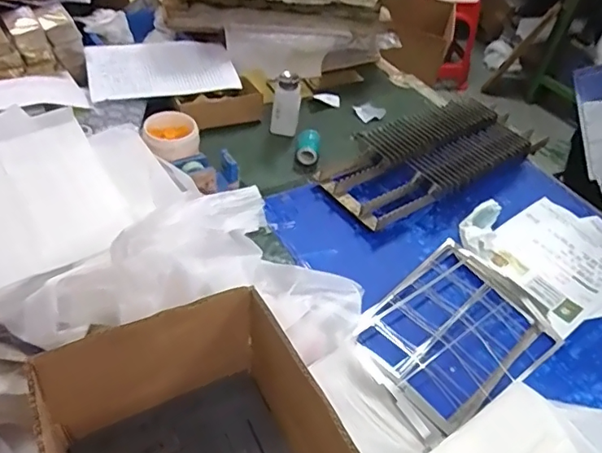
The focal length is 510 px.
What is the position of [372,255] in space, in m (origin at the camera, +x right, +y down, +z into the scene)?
(0.121, 0.049, 0.864)

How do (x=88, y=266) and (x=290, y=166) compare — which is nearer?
(x=88, y=266)

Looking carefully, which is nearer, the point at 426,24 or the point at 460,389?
the point at 460,389

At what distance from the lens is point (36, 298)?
0.535m

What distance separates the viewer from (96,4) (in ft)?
3.861

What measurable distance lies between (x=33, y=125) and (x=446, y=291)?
0.652 m

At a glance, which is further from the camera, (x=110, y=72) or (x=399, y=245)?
(x=110, y=72)

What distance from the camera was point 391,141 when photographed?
0.994 meters

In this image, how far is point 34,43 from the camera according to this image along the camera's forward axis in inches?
39.20

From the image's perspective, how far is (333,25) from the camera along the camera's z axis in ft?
3.874

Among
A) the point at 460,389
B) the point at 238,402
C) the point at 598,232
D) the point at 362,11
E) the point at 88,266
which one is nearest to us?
the point at 88,266

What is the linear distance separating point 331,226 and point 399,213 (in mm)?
126

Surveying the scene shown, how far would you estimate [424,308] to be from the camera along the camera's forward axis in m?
0.791

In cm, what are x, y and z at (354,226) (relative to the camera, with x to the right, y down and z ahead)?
(9.5, 0.1, 90.4)

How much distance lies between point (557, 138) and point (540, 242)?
77.54 inches

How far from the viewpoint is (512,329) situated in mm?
784

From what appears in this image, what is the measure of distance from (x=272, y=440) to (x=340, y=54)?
959 millimetres

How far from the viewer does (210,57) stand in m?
1.114

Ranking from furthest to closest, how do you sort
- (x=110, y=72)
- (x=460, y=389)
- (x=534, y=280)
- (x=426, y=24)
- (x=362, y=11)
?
(x=426, y=24)
(x=362, y=11)
(x=110, y=72)
(x=534, y=280)
(x=460, y=389)

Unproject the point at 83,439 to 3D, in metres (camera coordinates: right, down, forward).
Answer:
(-0.243, 0.238, 0.567)

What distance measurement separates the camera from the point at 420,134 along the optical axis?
1.017 m

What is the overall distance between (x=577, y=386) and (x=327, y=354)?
1.203ft

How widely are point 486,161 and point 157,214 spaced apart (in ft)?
2.317
